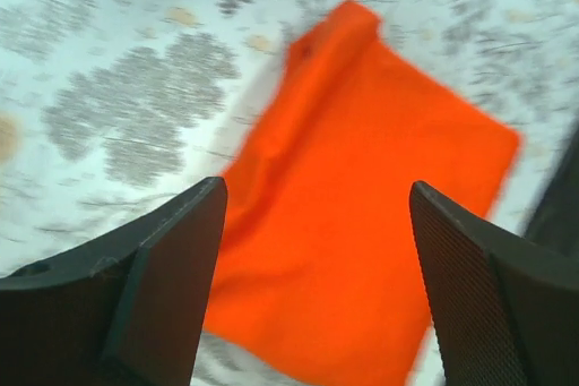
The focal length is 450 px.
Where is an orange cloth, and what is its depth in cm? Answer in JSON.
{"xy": [318, 290], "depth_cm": 26.7}
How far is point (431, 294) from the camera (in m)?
0.118
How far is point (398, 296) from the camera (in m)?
0.279
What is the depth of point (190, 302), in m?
0.114
